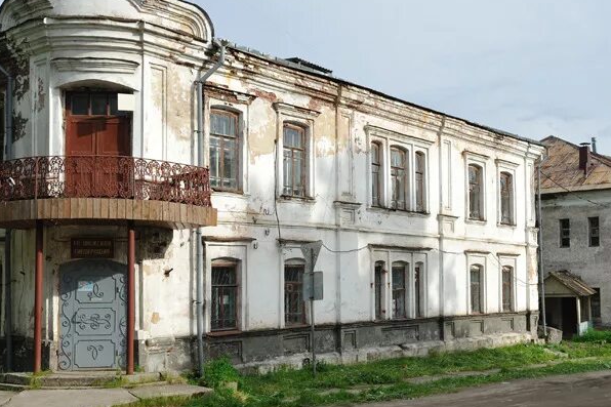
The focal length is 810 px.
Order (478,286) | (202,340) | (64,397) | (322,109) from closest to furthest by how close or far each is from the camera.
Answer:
(64,397) → (202,340) → (322,109) → (478,286)

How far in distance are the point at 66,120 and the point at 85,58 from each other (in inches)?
50.6

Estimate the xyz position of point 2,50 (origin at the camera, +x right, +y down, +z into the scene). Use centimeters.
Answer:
(-622, -314, 1688)

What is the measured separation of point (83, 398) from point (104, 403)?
20.9 inches

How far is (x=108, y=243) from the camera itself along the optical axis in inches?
627

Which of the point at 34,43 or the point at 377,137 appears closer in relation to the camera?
the point at 34,43

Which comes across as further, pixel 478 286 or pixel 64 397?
pixel 478 286

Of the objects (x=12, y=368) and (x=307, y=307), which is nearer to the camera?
(x=12, y=368)

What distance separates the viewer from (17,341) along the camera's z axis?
16340 mm

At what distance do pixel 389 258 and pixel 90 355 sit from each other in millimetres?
9234

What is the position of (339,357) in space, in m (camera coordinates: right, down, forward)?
(0.85, 3.78, 20.05)

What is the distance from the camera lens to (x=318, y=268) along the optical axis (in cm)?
2001

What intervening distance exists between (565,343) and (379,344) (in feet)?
36.2

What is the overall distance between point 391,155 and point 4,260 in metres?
10.8

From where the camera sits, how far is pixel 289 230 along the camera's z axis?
757 inches

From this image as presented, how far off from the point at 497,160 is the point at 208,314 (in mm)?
13991

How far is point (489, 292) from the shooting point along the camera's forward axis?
26.5 meters

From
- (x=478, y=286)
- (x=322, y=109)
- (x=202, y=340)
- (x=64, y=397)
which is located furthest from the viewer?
(x=478, y=286)

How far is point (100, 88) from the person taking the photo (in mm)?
16249

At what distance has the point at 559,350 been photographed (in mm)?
26647

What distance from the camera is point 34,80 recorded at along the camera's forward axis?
16204mm

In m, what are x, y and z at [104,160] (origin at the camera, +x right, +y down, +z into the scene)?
(-3.67, -0.79, 14.96)

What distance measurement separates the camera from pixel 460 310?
2501cm
